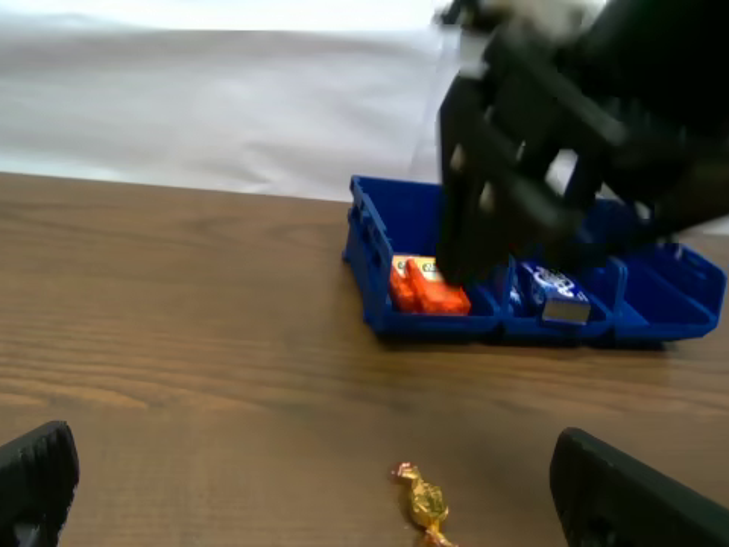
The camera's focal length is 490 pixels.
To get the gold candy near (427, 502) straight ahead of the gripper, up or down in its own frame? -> For pointing at the gold candy near (427, 502), the required vertical shift in the gripper's frame is down.
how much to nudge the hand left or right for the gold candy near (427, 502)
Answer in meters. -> Taken left-right from the claw, the gold candy near (427, 502) is located 0.060 m right.
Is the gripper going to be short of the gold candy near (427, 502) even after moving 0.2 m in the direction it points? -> Nope
